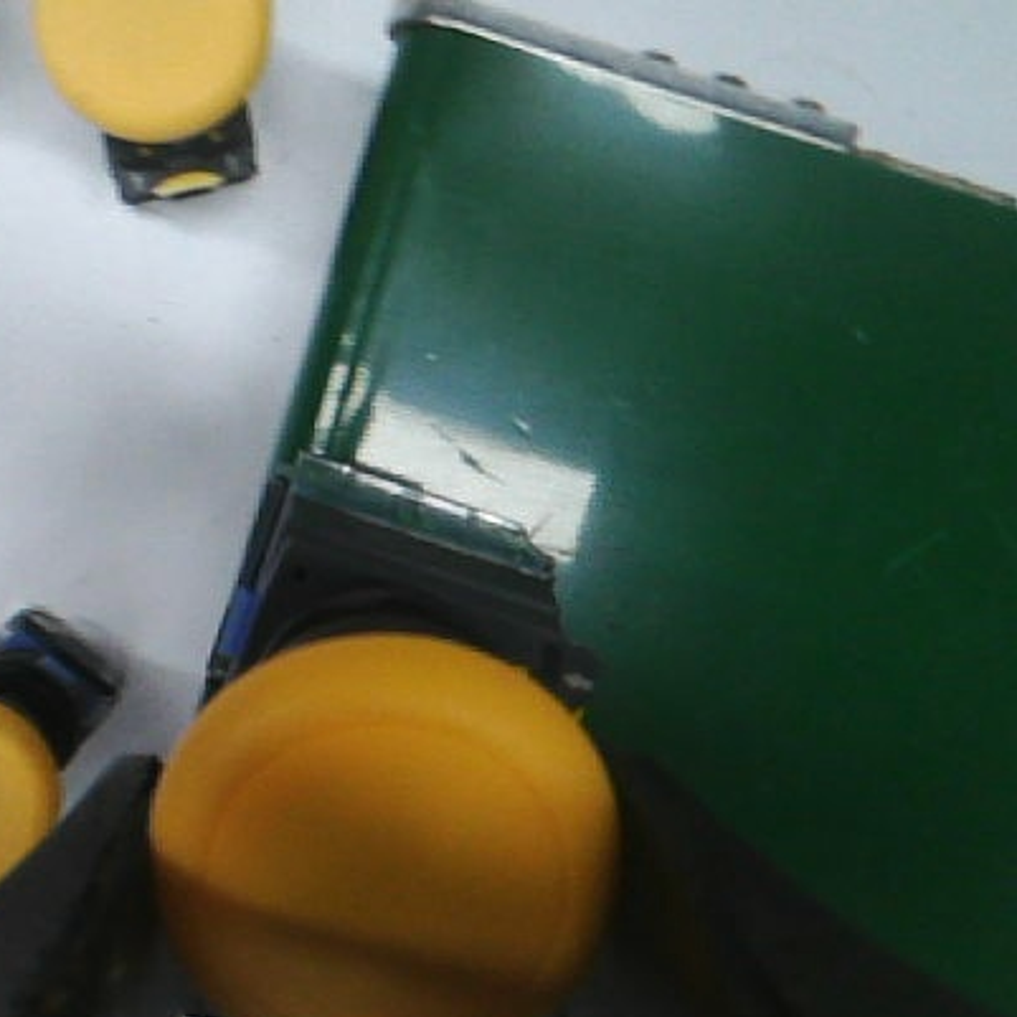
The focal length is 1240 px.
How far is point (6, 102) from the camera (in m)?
0.266
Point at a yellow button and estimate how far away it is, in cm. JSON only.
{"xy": [384, 817], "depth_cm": 10.2}
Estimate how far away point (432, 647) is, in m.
0.108
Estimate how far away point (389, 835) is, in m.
0.102
